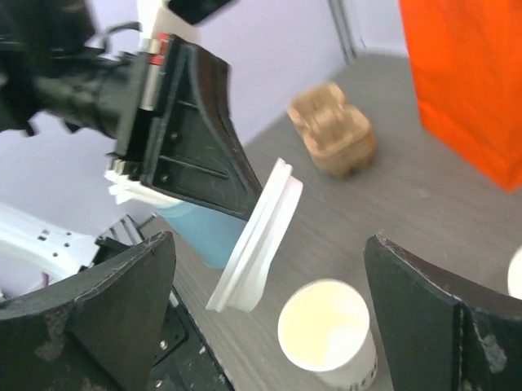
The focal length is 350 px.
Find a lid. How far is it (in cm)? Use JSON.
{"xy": [241, 285], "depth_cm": 16.0}
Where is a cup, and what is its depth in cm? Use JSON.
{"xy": [325, 333], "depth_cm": 32.8}
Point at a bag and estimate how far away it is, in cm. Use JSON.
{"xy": [505, 53], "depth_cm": 34.3}
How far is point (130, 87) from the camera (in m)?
0.224
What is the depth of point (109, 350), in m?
0.091
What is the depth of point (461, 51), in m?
0.409
